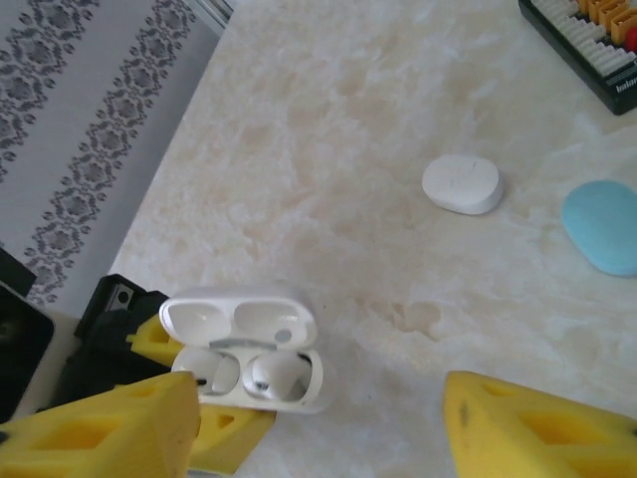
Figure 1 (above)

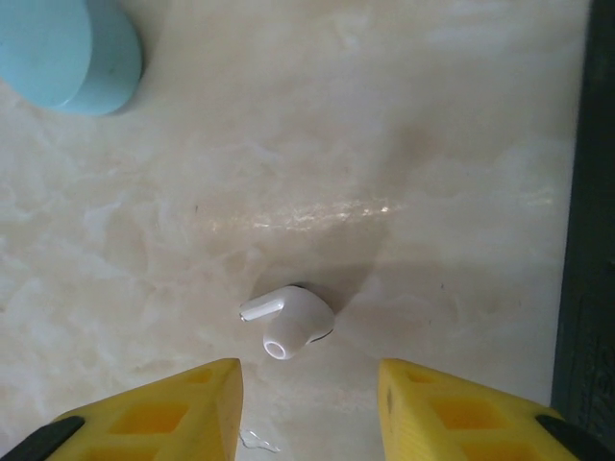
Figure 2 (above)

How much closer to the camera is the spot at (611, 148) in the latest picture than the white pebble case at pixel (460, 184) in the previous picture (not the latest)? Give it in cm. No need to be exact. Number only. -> 21
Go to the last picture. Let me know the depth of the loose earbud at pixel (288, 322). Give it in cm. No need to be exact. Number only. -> 11
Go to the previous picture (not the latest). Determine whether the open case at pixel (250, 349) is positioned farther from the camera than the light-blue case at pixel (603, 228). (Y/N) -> N.
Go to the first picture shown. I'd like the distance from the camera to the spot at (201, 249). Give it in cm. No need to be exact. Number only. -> 50
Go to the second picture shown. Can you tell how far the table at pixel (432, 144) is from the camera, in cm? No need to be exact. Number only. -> 10
